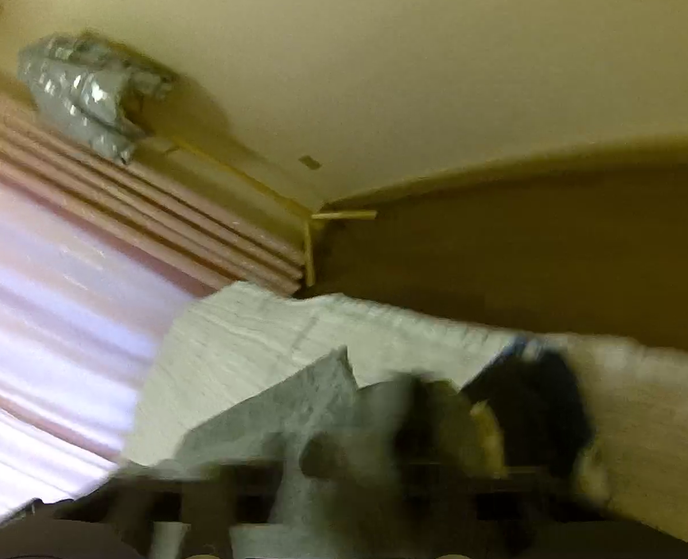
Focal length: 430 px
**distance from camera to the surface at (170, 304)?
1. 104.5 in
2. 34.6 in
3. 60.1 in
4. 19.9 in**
3

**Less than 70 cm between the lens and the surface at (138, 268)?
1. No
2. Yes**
1

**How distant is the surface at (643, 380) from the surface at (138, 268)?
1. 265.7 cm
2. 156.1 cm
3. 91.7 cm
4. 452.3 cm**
2

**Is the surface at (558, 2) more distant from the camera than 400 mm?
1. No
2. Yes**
2

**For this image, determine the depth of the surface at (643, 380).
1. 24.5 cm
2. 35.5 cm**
1

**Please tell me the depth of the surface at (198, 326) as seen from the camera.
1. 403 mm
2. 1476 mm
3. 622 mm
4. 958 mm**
4

